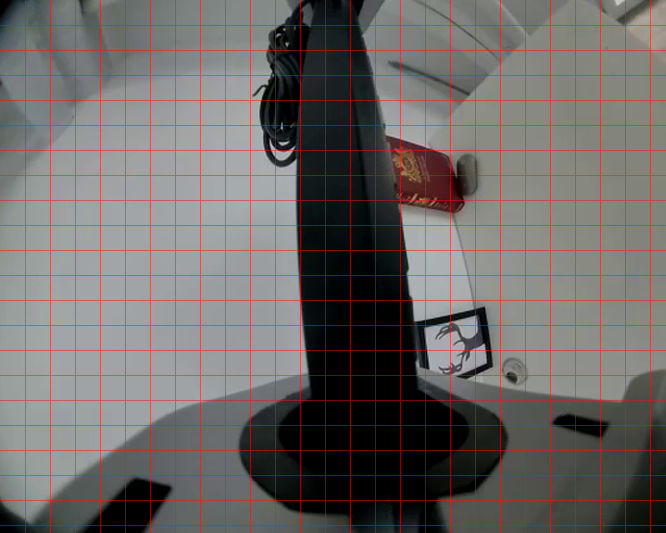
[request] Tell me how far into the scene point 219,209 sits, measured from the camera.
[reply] 339 millimeters
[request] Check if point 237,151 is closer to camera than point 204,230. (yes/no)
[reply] no
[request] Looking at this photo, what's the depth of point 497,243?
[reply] 353 millimeters
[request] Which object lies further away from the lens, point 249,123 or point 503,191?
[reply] point 249,123
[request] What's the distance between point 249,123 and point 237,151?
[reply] 100 millimeters
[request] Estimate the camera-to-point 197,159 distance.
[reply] 350 millimeters
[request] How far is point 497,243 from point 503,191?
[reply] 121 millimeters
